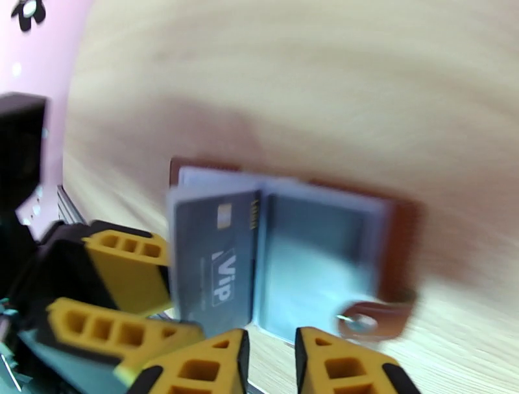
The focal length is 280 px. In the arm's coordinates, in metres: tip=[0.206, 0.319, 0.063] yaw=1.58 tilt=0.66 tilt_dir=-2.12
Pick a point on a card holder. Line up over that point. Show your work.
Card holder: at (377, 319)
Where the gripper would land: (327, 291)
Offset right in the image ≈ 0.029 m
Offset up in the image ≈ -0.001 m
Image right, in the arm's axes = (cos(yaw), sin(yaw)) = (cos(1.58), sin(1.58)) = (-0.009, 1.000)
Image up, in the arm's axes = (-sin(yaw), cos(yaw)) = (-1.000, -0.009)
Move = offset right × image right + offset up × image up = 0.029 × (-0.009, 1.000) + (-0.001) × (-1.000, -0.009) = (0.001, 0.029) m
Goal = tip + move = (0.206, 0.319) + (0.001, 0.029) = (0.207, 0.348) m
Length of the move = √(0.001² + 0.029²) = 0.029 m
Lined up already (within 0.02 m)? 0.029 ≥ 0.02, so no
